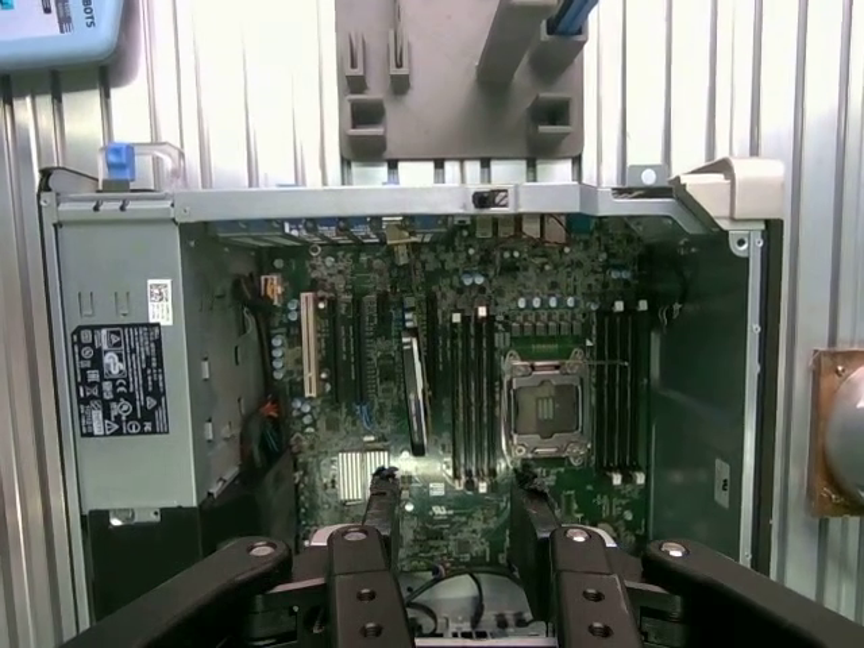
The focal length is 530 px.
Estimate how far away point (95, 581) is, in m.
0.31
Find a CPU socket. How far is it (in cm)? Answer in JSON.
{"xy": [544, 415], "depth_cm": 45.7}
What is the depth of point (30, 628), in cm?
48.3
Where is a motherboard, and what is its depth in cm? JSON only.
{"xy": [451, 351], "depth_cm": 44.9}
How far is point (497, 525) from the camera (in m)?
0.47
